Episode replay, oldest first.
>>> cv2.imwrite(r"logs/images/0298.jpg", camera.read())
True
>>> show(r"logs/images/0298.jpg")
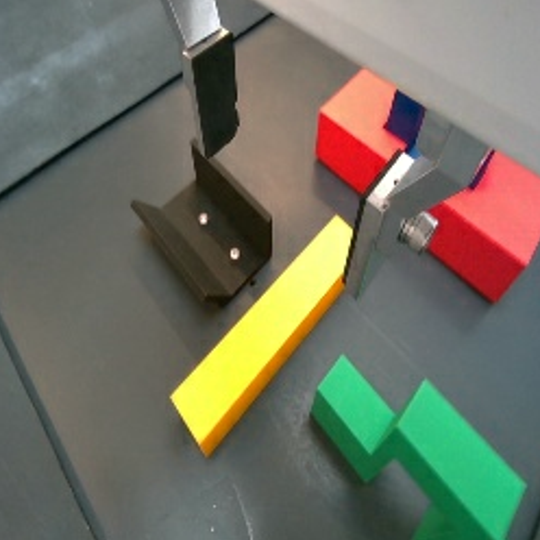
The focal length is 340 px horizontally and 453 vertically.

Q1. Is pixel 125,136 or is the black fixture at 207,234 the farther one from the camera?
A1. pixel 125,136

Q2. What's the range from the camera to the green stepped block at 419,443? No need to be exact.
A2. 186 millimetres

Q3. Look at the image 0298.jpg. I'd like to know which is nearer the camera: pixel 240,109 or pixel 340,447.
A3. pixel 340,447

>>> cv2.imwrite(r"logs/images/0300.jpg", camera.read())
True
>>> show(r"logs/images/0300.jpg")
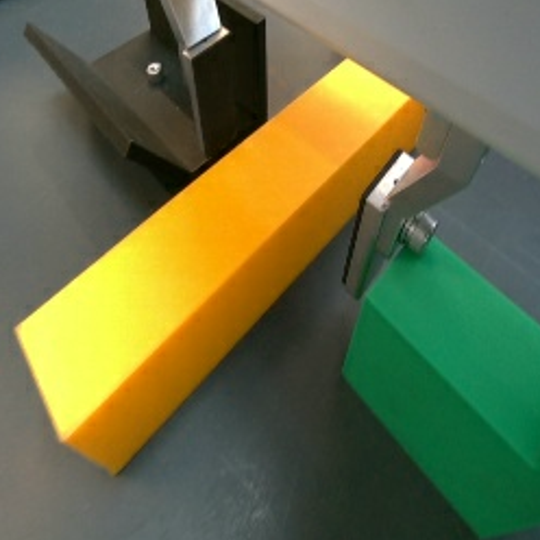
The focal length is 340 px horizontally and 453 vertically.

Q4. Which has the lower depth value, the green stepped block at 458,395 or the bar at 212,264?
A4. the green stepped block

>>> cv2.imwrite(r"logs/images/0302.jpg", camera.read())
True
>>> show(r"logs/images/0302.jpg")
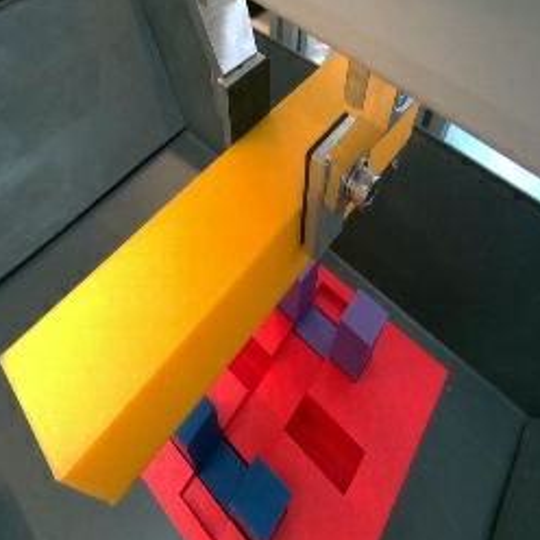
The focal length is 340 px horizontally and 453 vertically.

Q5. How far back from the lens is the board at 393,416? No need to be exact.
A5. 300 millimetres

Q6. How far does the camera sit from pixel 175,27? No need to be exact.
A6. 451 millimetres

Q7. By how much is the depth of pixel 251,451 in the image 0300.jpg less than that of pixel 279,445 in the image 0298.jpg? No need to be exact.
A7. 154 millimetres

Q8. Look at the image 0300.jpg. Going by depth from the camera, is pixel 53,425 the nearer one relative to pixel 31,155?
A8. yes

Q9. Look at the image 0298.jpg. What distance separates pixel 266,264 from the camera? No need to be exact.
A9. 355 millimetres

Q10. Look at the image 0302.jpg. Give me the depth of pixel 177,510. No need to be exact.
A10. 263 millimetres

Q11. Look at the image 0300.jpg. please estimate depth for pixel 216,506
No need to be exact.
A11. 118 millimetres

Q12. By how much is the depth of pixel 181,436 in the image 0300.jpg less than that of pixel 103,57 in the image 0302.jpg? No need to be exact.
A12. 346 millimetres

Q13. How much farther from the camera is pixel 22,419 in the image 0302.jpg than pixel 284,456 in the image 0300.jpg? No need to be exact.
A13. 217 millimetres

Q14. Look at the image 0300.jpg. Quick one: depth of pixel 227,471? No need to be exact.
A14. 123 millimetres

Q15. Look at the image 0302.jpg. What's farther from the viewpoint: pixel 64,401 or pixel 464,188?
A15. pixel 464,188

